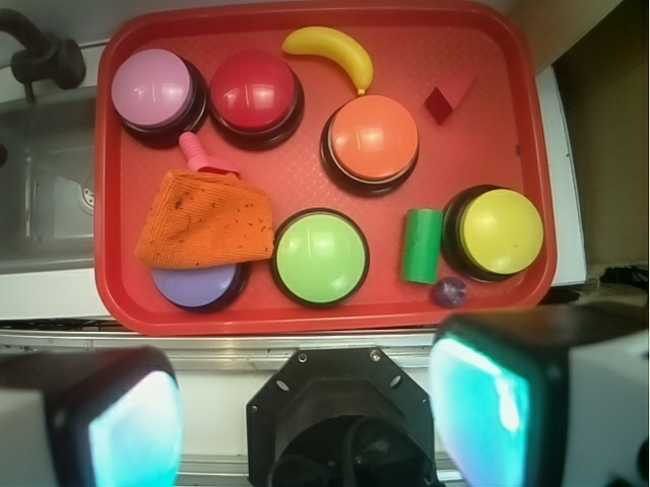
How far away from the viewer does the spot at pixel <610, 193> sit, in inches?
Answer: ~11.3in.
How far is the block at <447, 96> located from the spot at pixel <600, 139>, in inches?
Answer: ~6.5in.
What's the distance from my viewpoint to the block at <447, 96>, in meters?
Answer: ~0.282m.
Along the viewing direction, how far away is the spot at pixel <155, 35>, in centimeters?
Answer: ~30.8cm.
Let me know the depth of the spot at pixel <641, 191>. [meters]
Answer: ~0.257m.
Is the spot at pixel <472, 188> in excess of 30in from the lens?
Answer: No.
